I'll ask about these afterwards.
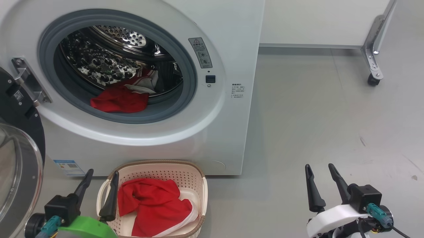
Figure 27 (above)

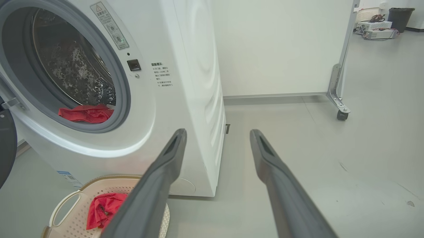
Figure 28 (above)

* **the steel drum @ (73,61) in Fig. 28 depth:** 56.6 cm
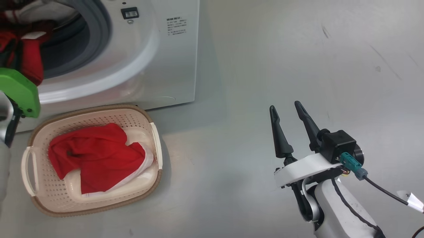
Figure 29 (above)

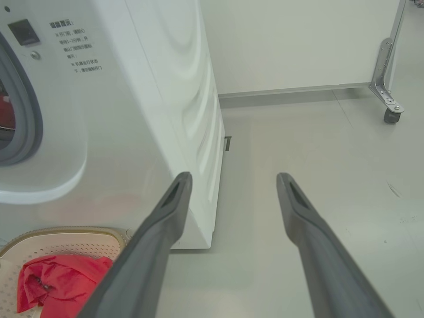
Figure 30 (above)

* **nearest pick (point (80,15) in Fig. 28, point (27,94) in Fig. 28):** Point (80,15) in Fig. 28
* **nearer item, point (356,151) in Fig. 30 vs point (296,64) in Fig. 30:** Point (356,151) in Fig. 30
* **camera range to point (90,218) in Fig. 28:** 47.3 cm
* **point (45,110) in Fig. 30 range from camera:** 27.2 cm
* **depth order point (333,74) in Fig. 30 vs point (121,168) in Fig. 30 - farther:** Point (333,74) in Fig. 30
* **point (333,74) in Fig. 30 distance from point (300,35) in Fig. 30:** 18.8 cm
